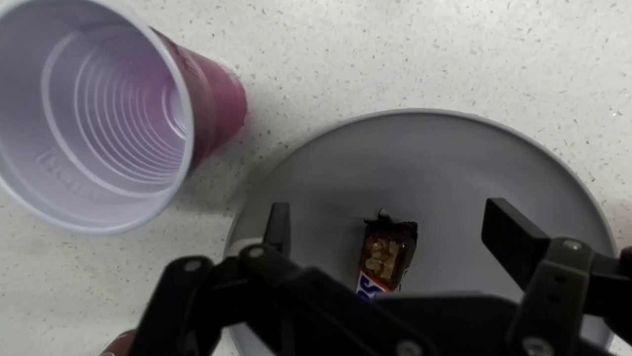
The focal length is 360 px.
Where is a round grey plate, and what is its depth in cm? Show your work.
Position in the image: (415, 162)
Edges: (254, 189), (602, 214)
Span in the image = sqrt((602 - 254)**2 + (214 - 189)**2) = 349 px
Physical span ~ 22.1 cm
Distance = focal length * physical span / span in the image = 360 * 22.1 / 349 = 22.8 cm
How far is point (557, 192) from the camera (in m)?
0.23
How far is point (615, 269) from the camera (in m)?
0.11
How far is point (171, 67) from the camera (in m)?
0.13
